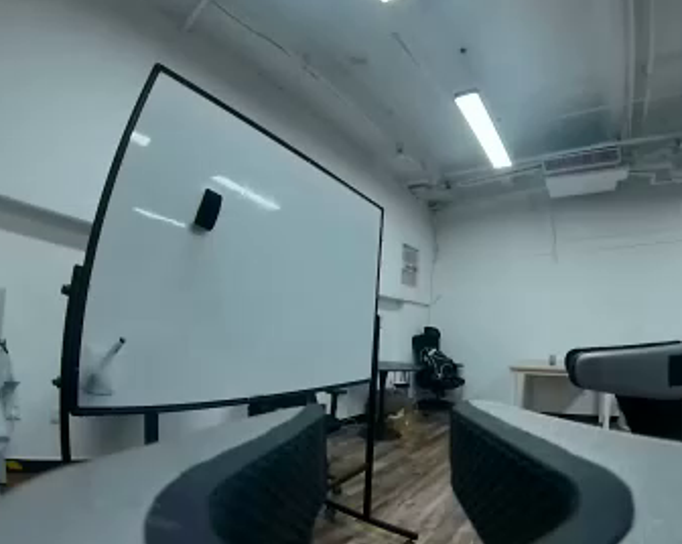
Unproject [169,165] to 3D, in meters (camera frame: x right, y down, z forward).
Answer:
(-0.474, -0.283, 0.779)

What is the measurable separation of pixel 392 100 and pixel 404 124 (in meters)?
0.422

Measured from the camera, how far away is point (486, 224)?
4.177 metres

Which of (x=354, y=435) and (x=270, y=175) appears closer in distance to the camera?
(x=270, y=175)

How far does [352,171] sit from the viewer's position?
3308mm

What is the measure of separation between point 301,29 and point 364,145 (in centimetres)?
153.5

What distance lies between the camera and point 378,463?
2.288 meters

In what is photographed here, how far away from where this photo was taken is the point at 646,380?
4.76 inches

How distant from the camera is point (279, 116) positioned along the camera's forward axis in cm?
261.9

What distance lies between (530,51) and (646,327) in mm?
3421

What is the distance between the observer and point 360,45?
2.258 m

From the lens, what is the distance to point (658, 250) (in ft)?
8.551

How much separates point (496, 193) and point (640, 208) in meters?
2.074

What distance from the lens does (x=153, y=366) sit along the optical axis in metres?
0.738

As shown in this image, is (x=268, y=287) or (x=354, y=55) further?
(x=354, y=55)

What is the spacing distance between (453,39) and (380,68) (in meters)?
0.707

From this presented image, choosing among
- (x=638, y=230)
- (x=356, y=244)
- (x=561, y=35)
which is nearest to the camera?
(x=356, y=244)

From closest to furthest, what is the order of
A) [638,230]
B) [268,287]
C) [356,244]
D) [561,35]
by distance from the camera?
[268,287]
[356,244]
[561,35]
[638,230]

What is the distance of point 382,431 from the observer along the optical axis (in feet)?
9.830

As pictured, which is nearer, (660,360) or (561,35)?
(660,360)

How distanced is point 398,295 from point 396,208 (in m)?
1.145

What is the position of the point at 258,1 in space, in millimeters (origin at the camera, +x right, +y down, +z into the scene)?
(-703, -2033, 1870)

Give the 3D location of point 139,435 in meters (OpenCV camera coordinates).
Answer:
(-1.383, 1.086, 1.809)
